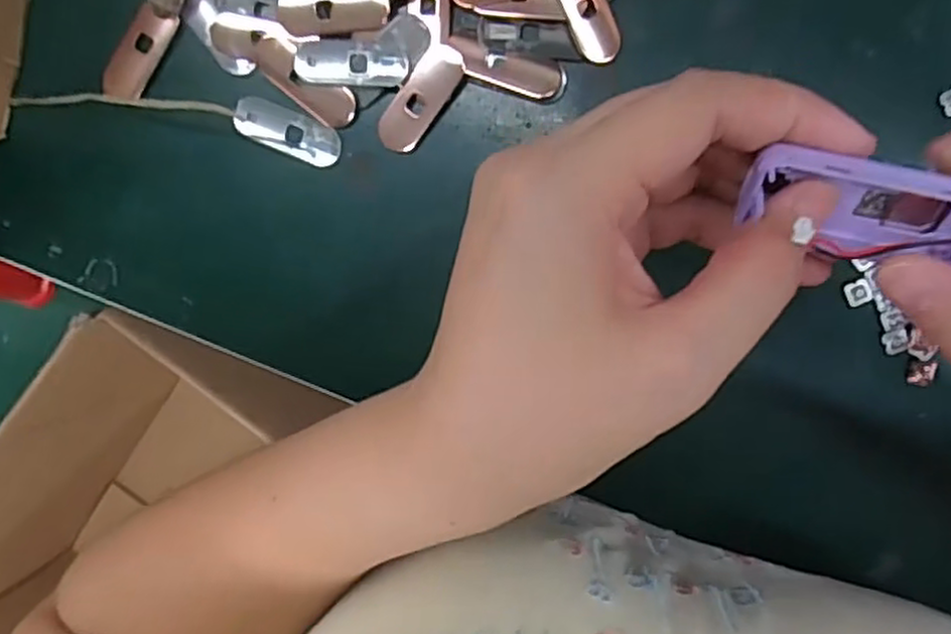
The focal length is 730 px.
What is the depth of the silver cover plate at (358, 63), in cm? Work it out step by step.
Edge pixels: (293, 59), (410, 67)
Physical size ≈ 5.0 cm
Size in pixels = √((410 - 293)² + (67 - 59)²) = 117 px
Distance from the camera = focal length · physical size / size in pixels = 730 · 5.0 / 117 = 31.2 cm
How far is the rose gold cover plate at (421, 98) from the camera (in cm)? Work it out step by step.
Edge pixels: (456, 49), (386, 148)
Physical size ≈ 5.2 cm
Size in pixels = √((456 - 386)² + (148 - 49)²) = 121 px
Distance from the camera = focal length · physical size / size in pixels = 730 · 5.2 / 121 = 31.4 cm
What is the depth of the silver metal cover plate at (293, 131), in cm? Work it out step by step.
Edge pixels: (233, 109), (341, 153)
Physical size ≈ 5.2 cm
Size in pixels = √((341 - 233)² + (153 - 109)²) = 117 px
Distance from the camera = focal length · physical size / size in pixels = 730 · 5.2 / 117 = 32.4 cm
